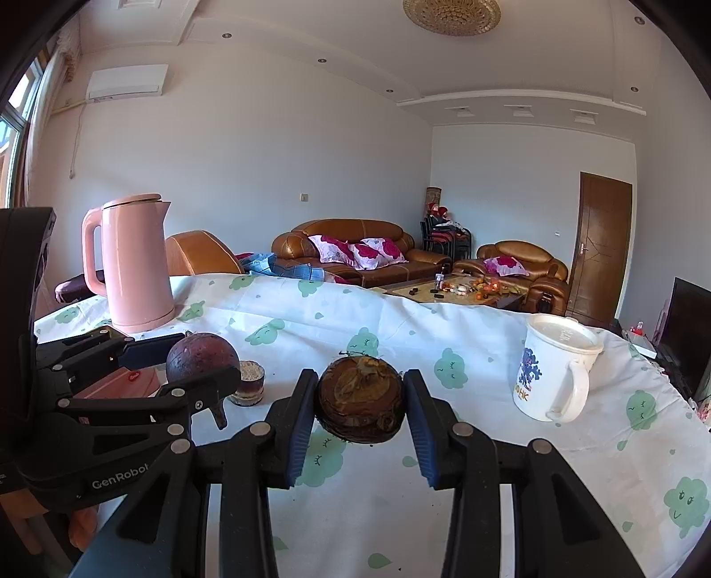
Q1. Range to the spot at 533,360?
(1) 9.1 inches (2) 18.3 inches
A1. 1

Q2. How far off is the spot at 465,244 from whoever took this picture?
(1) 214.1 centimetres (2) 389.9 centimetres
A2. 2

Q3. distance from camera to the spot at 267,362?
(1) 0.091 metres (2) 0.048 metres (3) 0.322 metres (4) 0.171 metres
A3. 3

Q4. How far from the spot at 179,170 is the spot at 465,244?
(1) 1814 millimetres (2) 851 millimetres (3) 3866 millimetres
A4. 3

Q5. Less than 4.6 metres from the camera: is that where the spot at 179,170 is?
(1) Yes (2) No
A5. 1

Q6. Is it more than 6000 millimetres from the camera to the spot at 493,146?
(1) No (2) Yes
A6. 1

